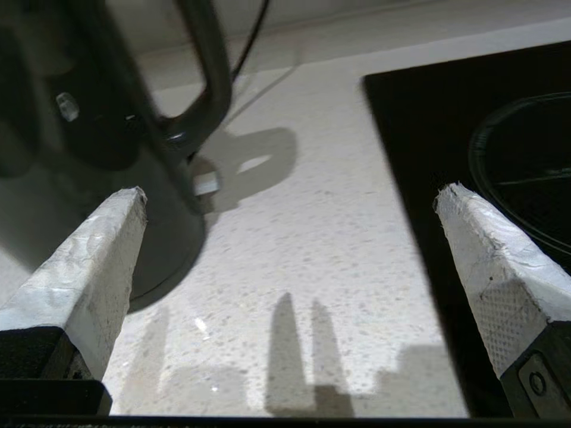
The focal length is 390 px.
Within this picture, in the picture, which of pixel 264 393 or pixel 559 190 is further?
pixel 559 190

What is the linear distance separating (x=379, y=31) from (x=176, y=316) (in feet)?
1.293

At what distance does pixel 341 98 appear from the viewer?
433 mm

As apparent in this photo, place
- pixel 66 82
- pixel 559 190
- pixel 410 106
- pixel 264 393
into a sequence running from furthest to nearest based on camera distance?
pixel 410 106, pixel 559 190, pixel 264 393, pixel 66 82

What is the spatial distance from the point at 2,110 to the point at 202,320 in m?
0.185

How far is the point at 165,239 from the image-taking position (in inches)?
10.82

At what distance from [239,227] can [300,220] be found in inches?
2.06

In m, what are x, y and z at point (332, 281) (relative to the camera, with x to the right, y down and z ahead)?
(0.035, 0.051, 0.294)

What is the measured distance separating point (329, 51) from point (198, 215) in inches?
11.09

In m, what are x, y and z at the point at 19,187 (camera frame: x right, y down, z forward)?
(-0.143, -0.014, 0.198)

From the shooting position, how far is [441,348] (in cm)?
25.3

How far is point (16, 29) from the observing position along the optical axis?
0.518 ft

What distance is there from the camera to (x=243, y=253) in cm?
31.9

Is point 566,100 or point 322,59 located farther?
point 322,59

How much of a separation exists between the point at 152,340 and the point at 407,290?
0.188 m

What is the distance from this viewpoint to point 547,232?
29.3cm

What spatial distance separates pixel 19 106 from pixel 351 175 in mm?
264

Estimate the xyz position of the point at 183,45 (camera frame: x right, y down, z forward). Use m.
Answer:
(-0.133, -0.220, 0.500)

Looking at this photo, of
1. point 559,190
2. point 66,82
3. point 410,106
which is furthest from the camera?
point 410,106

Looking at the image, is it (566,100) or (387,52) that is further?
(387,52)

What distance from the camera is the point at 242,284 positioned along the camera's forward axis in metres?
0.301

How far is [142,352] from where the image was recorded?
0.896 ft

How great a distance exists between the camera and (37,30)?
16.5 cm
